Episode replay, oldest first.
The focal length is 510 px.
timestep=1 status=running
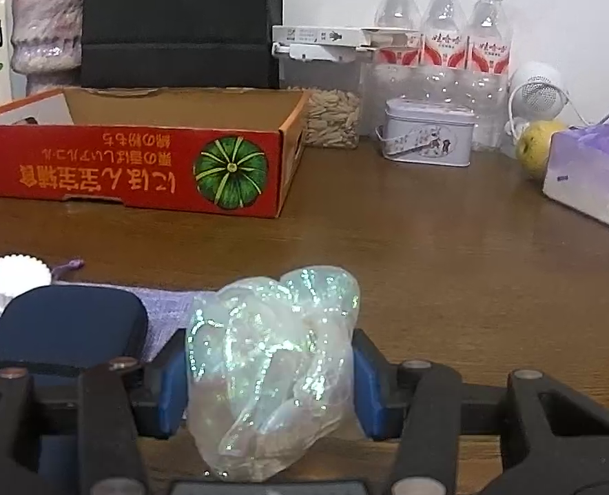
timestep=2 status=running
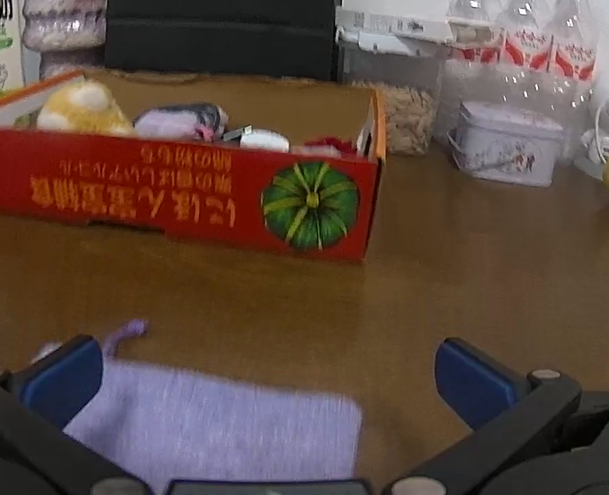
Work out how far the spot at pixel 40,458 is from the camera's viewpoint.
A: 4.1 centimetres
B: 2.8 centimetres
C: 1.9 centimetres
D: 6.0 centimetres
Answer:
D
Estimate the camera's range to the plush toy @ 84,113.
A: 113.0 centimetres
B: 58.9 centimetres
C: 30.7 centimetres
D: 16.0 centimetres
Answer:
C
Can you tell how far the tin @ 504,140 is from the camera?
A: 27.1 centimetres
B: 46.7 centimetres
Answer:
B
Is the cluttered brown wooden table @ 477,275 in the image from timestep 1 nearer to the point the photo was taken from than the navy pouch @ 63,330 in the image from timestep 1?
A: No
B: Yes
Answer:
A
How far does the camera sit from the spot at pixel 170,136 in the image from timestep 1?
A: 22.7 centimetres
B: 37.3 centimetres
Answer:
B
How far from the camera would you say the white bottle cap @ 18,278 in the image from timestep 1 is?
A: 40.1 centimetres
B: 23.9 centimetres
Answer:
B
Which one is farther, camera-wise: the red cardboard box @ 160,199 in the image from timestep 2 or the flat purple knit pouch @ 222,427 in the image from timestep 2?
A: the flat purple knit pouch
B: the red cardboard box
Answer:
B
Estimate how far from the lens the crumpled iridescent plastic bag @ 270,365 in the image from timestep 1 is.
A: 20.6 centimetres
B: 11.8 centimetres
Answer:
B
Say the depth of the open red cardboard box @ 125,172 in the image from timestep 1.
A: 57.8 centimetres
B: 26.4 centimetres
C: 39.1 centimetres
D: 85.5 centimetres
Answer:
C
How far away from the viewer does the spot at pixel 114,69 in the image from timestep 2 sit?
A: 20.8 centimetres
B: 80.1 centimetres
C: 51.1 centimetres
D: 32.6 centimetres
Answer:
C
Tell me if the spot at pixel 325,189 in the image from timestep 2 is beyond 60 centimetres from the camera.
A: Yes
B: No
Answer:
B
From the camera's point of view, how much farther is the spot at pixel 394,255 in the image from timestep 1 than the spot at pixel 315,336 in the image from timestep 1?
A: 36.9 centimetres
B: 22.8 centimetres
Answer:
B
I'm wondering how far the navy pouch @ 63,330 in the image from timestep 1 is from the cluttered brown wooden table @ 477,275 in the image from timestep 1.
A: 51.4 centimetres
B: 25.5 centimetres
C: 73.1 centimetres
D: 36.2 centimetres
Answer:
B
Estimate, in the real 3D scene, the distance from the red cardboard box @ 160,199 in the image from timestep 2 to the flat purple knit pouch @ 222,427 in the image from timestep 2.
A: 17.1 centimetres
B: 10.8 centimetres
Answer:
A
